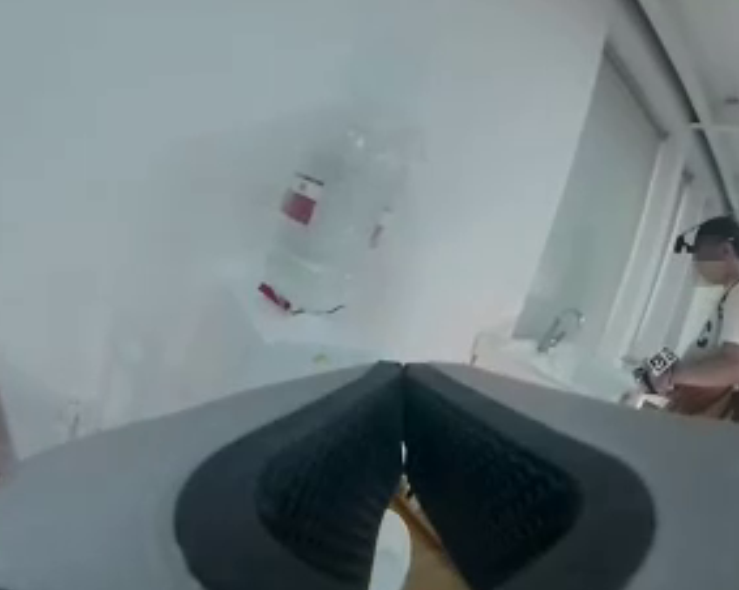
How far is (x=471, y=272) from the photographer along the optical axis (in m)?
1.500

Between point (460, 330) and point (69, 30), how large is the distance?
5.138 feet

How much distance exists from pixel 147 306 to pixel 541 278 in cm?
182.5

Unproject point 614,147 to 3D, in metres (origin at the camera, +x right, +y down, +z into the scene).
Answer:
(1.613, -0.885, 2.169)

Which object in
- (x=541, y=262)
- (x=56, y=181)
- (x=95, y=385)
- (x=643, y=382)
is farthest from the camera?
(x=541, y=262)

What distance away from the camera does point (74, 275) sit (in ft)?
2.727

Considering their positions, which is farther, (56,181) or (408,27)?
(408,27)

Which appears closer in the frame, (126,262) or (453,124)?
(126,262)

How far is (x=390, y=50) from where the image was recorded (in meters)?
0.989

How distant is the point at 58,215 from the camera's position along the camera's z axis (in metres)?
0.763

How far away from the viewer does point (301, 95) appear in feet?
3.031

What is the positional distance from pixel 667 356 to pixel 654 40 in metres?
2.158

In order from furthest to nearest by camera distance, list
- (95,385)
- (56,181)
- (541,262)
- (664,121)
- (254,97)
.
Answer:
(664,121)
(541,262)
(95,385)
(254,97)
(56,181)

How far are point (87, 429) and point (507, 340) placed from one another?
1.589 m

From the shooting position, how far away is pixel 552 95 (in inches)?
56.33

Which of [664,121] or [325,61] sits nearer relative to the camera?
[325,61]

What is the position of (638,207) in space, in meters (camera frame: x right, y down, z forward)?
(2.100, -0.576, 2.652)

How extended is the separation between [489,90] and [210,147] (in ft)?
3.194

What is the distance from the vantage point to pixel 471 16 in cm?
107.6

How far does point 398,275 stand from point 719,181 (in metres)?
4.446

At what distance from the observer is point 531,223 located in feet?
5.305

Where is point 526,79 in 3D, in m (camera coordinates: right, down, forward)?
(0.622, -0.822, 1.312)

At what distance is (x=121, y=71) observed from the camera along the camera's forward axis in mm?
702
